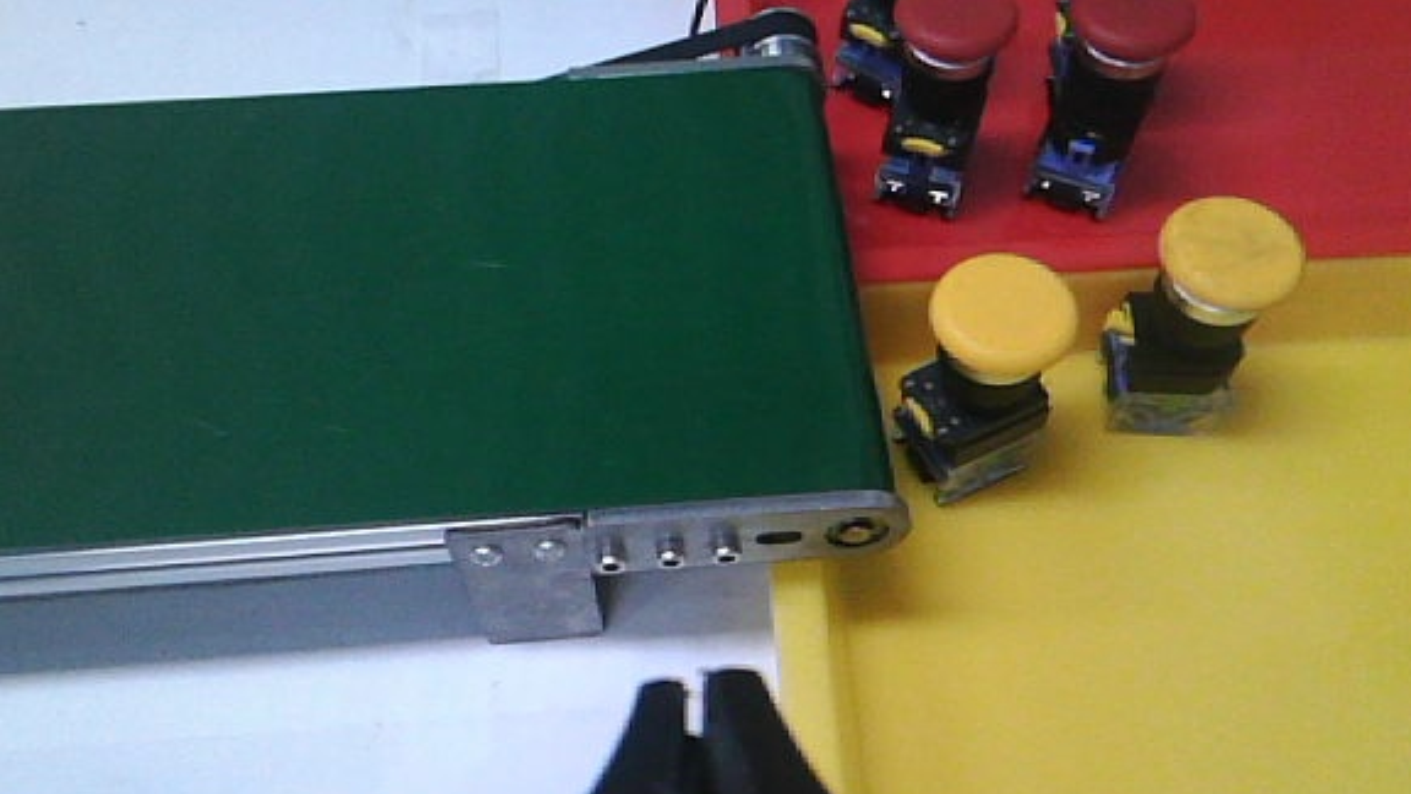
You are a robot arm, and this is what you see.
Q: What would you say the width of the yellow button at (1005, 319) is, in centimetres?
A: 3.6 cm
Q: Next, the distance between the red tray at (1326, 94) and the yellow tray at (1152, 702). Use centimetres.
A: 26.2 cm
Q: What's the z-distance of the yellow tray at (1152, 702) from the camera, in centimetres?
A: 33.6 cm
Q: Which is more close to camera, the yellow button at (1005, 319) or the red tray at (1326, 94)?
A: the yellow button
